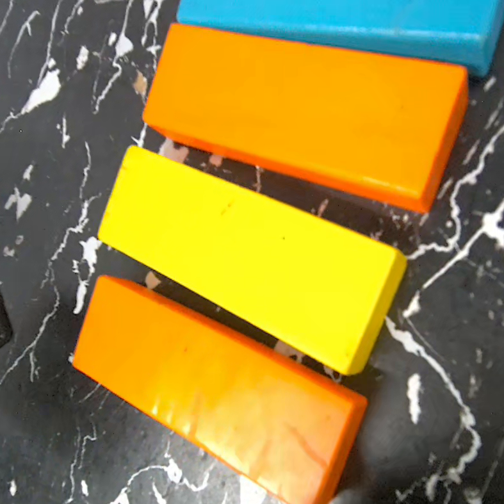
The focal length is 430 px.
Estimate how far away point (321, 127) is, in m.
0.107
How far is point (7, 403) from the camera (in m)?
0.165
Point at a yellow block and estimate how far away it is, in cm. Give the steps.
Position in the image: (285, 268)
Endpoints: (224, 309), (271, 199)
Apparent size = sqrt((271 - 224)^2 + (309 - 199)^2) = 120 px
Real size: about 2.8 cm
Distance = focal length * real size / apparent size = 430 * 2.8 / 120 = 10.0 cm
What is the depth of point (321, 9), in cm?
10.9
